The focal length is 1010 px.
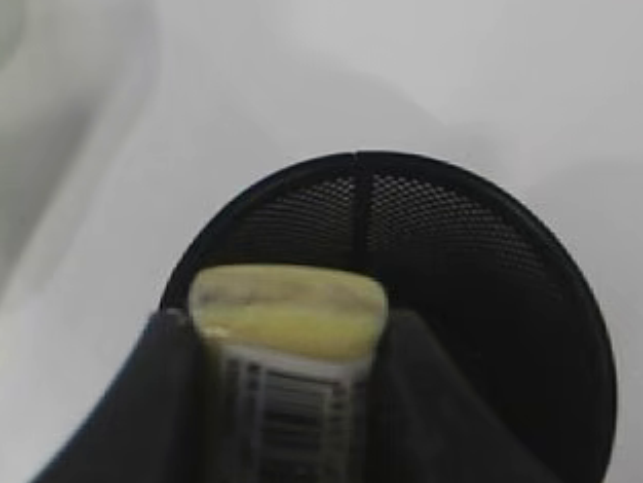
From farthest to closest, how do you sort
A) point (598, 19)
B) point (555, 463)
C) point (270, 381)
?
point (598, 19) > point (555, 463) > point (270, 381)

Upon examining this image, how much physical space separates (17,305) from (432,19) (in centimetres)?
15.2

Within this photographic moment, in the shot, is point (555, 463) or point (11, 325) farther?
point (11, 325)

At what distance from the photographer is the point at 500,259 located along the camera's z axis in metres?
0.196

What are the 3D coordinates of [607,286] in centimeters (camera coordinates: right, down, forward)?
(7.8, 1.2, 28.4)

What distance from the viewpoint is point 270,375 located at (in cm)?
10.6

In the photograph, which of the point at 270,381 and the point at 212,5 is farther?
the point at 212,5

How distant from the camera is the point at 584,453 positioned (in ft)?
0.590

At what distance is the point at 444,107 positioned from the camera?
302mm

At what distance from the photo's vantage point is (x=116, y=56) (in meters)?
0.314

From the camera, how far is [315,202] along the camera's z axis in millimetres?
196

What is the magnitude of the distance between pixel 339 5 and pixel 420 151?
0.056 meters

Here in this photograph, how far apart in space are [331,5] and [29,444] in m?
0.158

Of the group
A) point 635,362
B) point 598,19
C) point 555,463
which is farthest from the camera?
point 598,19

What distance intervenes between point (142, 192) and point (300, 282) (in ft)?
0.636

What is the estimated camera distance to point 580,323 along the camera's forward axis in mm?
185

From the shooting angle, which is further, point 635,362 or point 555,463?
point 635,362

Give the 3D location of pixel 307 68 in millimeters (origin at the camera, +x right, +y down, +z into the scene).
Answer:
(-4, -53, 309)

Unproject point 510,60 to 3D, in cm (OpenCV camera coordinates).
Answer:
(5.8, -5.5, 30.6)

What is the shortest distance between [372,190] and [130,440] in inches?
4.47

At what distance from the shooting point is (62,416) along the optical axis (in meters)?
0.282

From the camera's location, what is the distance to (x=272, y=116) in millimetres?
304

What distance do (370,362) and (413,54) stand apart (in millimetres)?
216
